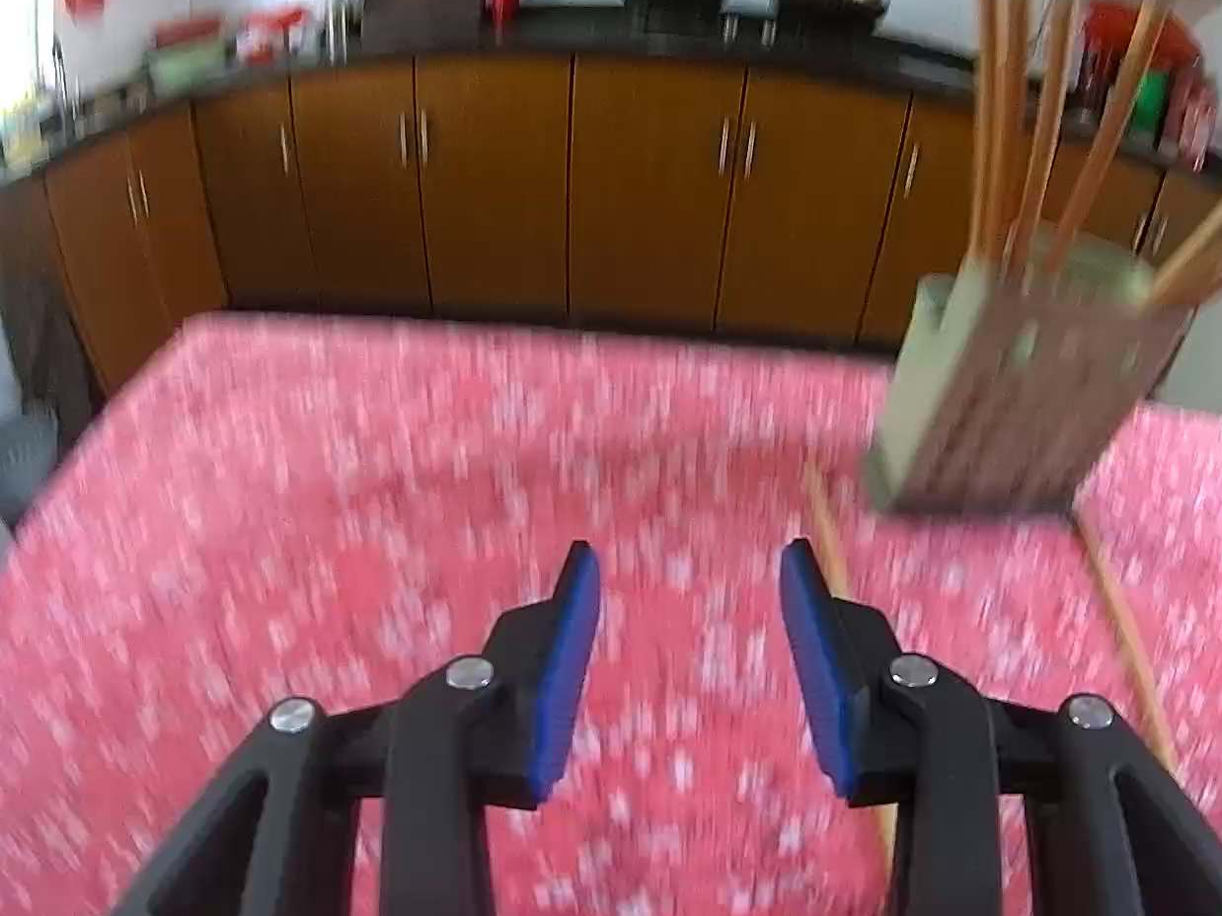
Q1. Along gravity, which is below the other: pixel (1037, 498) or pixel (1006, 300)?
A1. pixel (1037, 498)

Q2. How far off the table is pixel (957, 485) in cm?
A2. 2.5

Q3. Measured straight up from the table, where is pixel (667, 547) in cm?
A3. 0.0

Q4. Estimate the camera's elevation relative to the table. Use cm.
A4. 21.1

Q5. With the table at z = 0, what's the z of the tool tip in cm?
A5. 10.3

